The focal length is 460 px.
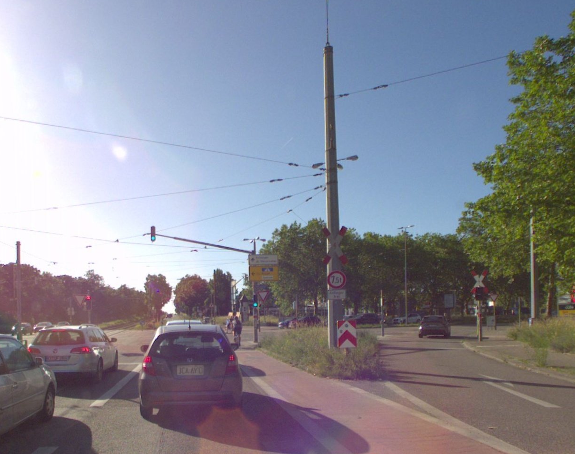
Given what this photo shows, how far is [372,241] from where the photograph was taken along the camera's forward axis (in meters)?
84.3

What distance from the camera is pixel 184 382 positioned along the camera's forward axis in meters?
6.46

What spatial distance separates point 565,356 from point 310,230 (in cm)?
6403

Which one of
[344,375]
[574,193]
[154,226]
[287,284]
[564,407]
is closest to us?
[564,407]

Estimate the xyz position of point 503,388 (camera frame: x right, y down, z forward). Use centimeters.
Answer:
(463, 356, 1085)

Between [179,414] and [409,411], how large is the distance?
152 inches

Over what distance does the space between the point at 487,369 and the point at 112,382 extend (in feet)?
36.1

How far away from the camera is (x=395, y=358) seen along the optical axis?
59.3ft

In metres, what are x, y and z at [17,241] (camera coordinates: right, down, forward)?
(-8.36, 0.30, 13.00)

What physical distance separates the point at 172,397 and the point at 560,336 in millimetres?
18491

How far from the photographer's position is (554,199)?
22.6 metres

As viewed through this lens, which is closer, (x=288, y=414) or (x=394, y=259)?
(x=288, y=414)

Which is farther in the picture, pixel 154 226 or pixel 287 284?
pixel 287 284

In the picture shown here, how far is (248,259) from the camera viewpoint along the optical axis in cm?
2987

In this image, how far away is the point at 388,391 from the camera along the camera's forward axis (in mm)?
9885

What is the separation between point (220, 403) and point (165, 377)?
929 mm

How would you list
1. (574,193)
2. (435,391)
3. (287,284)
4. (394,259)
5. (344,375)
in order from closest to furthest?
1. (435,391)
2. (344,375)
3. (574,193)
4. (287,284)
5. (394,259)

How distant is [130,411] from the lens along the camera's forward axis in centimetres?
698

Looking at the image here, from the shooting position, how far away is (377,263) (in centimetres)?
8420

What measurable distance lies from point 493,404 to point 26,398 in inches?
312

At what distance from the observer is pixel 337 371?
1240cm

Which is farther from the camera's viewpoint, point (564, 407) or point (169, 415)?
point (564, 407)

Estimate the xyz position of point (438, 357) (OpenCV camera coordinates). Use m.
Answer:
(5.59, 4.99, 18.55)
